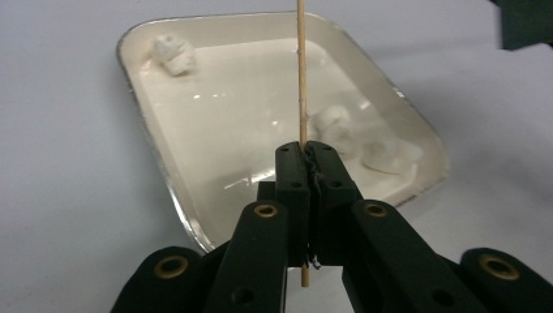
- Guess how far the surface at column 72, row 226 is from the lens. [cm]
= 11.0
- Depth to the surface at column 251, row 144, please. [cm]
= 15.1
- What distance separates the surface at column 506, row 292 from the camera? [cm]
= 4.9
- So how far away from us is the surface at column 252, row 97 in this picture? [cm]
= 17.1
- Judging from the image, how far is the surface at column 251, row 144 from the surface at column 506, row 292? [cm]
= 12.0
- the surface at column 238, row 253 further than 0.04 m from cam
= yes
